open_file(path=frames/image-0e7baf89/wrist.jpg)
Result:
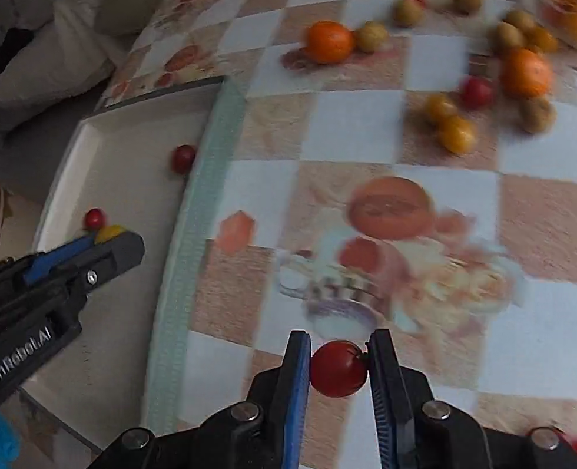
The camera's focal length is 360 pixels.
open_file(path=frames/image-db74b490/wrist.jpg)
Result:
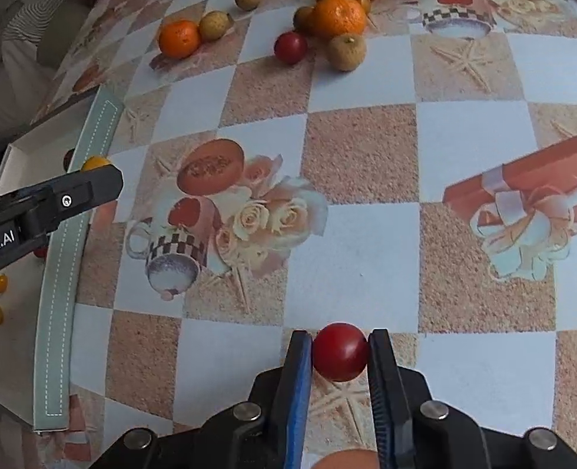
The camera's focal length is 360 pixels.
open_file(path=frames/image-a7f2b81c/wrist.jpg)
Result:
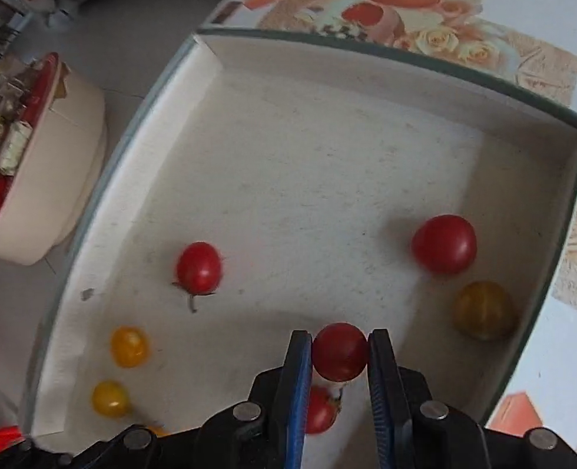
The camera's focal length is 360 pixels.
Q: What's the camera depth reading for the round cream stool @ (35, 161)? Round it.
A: About 89 cm.
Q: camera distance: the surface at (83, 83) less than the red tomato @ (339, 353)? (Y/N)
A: N.
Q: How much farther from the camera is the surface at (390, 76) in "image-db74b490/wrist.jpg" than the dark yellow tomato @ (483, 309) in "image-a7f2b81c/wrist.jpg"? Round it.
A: 10 cm.
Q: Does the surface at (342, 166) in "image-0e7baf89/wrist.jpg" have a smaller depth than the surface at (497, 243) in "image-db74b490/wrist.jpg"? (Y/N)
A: N.
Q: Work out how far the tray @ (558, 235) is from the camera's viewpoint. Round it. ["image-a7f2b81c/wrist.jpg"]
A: About 9 cm.
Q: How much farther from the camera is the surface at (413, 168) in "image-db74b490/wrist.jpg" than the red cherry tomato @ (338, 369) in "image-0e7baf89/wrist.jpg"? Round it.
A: 7 cm.
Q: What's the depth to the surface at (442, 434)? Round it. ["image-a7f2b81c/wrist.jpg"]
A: About 6 cm.
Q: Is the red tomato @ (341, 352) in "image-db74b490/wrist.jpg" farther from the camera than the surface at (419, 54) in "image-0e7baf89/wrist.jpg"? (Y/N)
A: N.
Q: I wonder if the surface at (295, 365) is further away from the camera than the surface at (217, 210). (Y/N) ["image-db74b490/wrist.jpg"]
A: N.
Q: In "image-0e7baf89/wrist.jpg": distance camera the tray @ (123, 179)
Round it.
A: About 32 cm.
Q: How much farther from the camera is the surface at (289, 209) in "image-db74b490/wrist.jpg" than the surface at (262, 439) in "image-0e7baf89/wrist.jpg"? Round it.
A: 13 cm.
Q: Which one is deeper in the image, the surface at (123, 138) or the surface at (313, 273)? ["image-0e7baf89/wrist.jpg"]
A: The surface at (123, 138).
